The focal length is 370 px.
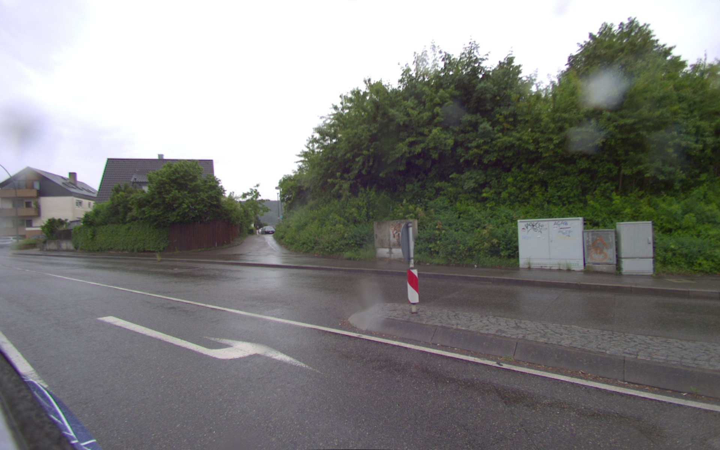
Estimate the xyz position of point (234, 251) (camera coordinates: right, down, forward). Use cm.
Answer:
(-720, 160, 2244)

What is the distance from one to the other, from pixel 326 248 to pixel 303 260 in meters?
1.63

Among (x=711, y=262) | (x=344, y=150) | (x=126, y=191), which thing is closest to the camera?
(x=711, y=262)

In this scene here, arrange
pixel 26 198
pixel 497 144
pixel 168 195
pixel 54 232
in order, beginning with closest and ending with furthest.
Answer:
pixel 497 144 → pixel 168 195 → pixel 54 232 → pixel 26 198

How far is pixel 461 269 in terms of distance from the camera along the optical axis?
13206mm

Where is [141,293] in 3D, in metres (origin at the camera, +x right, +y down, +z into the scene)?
(-5.32, 1.69, 9.33)

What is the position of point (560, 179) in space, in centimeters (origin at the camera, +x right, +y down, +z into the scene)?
(808, -171, 1468)

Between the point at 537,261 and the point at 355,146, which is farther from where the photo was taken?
the point at 355,146

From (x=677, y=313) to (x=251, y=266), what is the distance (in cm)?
1413

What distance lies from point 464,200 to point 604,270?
6029mm

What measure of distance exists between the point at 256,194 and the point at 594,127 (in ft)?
130

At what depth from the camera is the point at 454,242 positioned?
534 inches

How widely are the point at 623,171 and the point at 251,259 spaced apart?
49.4ft

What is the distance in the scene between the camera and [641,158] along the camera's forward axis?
12832mm

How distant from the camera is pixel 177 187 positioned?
885 inches

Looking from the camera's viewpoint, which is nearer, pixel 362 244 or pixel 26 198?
pixel 362 244

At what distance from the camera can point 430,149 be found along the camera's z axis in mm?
15799

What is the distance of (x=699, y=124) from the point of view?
12.6 meters

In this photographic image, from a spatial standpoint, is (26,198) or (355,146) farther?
(26,198)

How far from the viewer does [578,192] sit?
14.1 meters

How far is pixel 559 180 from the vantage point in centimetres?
1453

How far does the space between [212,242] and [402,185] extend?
12965 millimetres

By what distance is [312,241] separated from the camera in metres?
18.4
